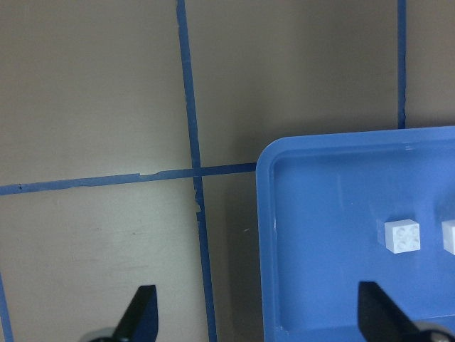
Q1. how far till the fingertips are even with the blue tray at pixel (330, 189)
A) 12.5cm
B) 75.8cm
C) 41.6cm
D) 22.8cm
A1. D) 22.8cm

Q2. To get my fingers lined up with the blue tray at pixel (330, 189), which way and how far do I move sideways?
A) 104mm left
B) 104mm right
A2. B) 104mm right

